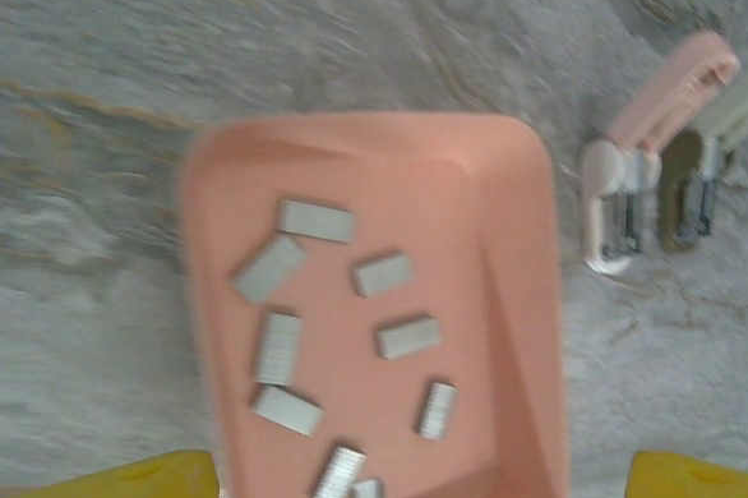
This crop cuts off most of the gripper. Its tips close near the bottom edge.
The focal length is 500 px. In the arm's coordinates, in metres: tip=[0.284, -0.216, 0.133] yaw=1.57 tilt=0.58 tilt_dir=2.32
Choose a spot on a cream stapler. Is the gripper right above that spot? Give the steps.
Cream stapler: pixel (728, 124)
Where the gripper would land: (295, 365)
Error right in the image ≈ 0.204 m
Error up in the image ≈ 0.105 m
Image right, in the arm's axes = (cos(yaw), sin(yaw)) = (cos(1.57), sin(1.57)) = (0.001, 1.000)
Image up, in the arm's axes = (-sin(yaw), cos(yaw)) = (-1.000, 0.001)
Move = error right * image right + error up * image up = 0.204 * (0.001, 1.000) + 0.105 * (-1.000, 0.001) = (-0.105, 0.204) m
Target = tip + move = (0.284, -0.216) + (-0.105, 0.204) = (0.179, -0.012) m
Distance to move = sqrt((-0.105)^2 + 0.204^2) = 0.229 m
Lined up (within 0.02 m)? 0.229 >= 0.02, so no
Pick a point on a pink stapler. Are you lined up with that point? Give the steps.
Pink stapler: pixel (645, 150)
Where the gripper would land: (295, 365)
Error right in the image ≈ 0.163 m
Error up in the image ≈ 0.092 m
Image right, in the arm's axes = (cos(yaw), sin(yaw)) = (cos(1.57), sin(1.57)) = (0.001, 1.000)
Image up, in the arm's axes = (-sin(yaw), cos(yaw)) = (-1.000, 0.001)
Move = error right * image right + error up * image up = 0.163 * (0.001, 1.000) + 0.092 * (-1.000, 0.001) = (-0.092, 0.163) m
Target = tip + move = (0.284, -0.216) + (-0.092, 0.163) = (0.192, -0.053) m
Distance to move = sqrt((-0.092)^2 + 0.163^2) = 0.187 m
Lined up (within 0.02 m)? 0.187 >= 0.02, so no
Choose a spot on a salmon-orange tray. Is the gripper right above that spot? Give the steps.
Salmon-orange tray: pixel (536, 367)
Where the gripper would land: (295, 365)
Error right in the image ≈ 0.096 m
Error up in the image ≈ -0.005 m
Image right, in the arm's axes = (cos(yaw), sin(yaw)) = (cos(1.57), sin(1.57)) = (0.001, 1.000)
Image up, in the arm's axes = (-sin(yaw), cos(yaw)) = (-1.000, 0.001)
Move = error right * image right + error up * image up = 0.096 * (0.001, 1.000) + (-0.005) * (-1.000, 0.001) = (0.005, 0.096) m
Target = tip + move = (0.284, -0.216) + (0.005, 0.096) = (0.289, -0.120) m
Distance to move = sqrt(0.005^2 + 0.096^2) = 0.096 m
Lined up (within 0.02 m)? 0.096 >= 0.02, so no
